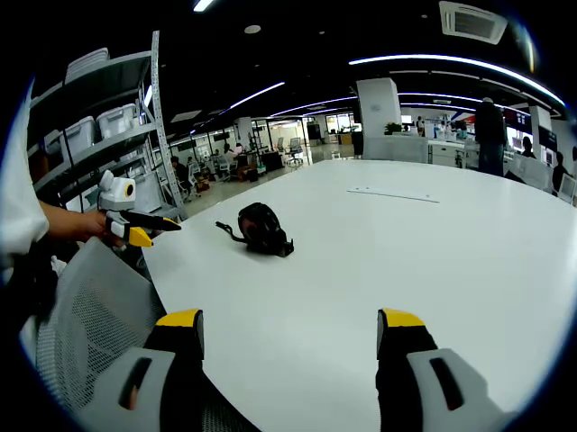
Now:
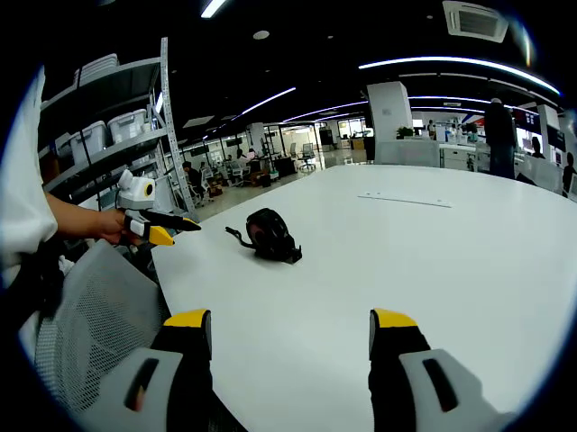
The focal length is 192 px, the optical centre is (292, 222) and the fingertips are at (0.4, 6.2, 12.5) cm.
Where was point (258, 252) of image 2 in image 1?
[250, 246]
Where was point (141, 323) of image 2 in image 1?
[136, 321]
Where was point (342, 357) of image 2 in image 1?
[342, 356]
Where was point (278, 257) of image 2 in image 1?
[270, 251]
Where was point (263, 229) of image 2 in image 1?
[256, 223]
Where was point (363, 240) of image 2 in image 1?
[354, 234]
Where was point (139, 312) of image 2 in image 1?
[132, 310]
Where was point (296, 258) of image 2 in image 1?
[288, 251]
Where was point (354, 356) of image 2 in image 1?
[357, 355]
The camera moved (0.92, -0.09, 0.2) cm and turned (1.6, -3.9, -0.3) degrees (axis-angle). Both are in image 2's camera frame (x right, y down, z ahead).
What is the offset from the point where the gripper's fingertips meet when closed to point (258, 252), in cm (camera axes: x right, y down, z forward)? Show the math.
Match in image 1: (250, 246)
Lens distortion: small
Corrected for the turn = (250, 246) rotated by (-1.6, 3.9, 0.3) degrees = (263, 251)
Parallax in x = 263 − 258 = 5 px, too small to triangulate
Depth ≈ 37.9 cm
Right of the camera = (x − centre x) × depth / focal length = (258 − 292) × 37.9 / 192 = -6.7 cm
Down from the camera = (y − centre y) × depth / focal length = (252 − 222) × 37.9 / 192 = 5.9 cm
From the fingertips = (right, down, depth) − fingertips = (-6.7, 5.9, 37.9) − (0.4, 6.2, 12.5) = (-7.1, -0.3, 25.4) cm
Between the fingers? no
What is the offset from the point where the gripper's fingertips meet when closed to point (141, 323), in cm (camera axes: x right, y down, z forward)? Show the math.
Match in image 1: (136, 321)
Lens distortion: too large to triangulate
Depth ≈ 18.5 cm
Right of the camera ≈ -21.9 cm
Down from the camera ≈ 14.7 cm
From the fingertips = (right, down, depth) − fingertips = (-21.9, 14.7, 18.5) − (0.4, 6.2, 12.5) = (-22.3, 8.5, 6.0) cm
Between the fingers? no
